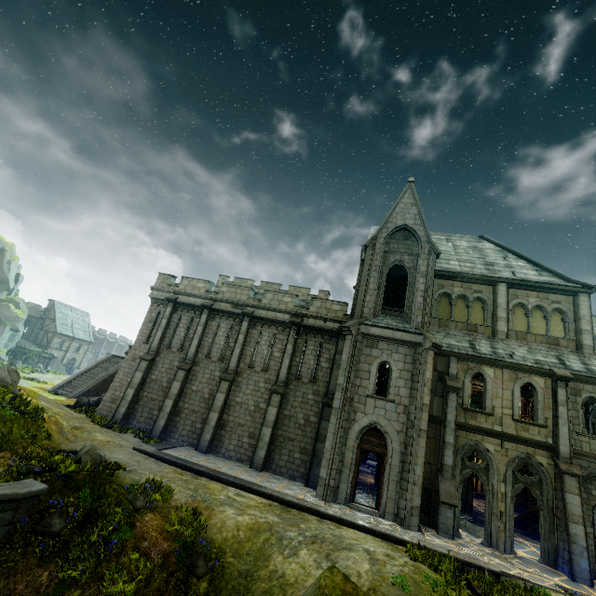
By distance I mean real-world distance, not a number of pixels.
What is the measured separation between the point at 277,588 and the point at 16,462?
9096mm

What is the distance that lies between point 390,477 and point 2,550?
13768 millimetres

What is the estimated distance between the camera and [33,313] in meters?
57.8

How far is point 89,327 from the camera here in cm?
6644

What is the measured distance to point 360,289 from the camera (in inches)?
703

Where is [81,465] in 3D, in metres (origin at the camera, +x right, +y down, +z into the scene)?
(-7.13, 5.50, 9.81)

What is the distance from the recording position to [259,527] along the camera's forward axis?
33.4 ft

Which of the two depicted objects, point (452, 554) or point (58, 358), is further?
point (58, 358)

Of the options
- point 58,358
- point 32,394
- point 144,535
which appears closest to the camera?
point 144,535

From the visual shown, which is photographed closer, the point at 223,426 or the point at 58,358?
the point at 223,426

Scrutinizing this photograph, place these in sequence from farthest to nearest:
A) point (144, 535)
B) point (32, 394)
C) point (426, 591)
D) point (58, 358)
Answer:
1. point (58, 358)
2. point (32, 394)
3. point (144, 535)
4. point (426, 591)

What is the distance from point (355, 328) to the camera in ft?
54.0

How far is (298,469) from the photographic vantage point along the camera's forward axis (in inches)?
652

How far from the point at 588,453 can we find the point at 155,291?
2709 centimetres

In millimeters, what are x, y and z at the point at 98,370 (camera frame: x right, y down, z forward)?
(-22099, 7985, 32969)

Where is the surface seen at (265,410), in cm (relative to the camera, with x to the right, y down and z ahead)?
(-191, 666, 1769)

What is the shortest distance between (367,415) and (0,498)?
13.5 m

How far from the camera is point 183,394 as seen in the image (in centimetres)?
1953

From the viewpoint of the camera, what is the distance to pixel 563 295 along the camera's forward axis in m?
17.8

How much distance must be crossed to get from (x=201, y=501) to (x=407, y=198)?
19538 millimetres

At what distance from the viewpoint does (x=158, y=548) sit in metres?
8.70

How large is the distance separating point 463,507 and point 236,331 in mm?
17329

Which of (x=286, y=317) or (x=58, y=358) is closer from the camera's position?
(x=286, y=317)
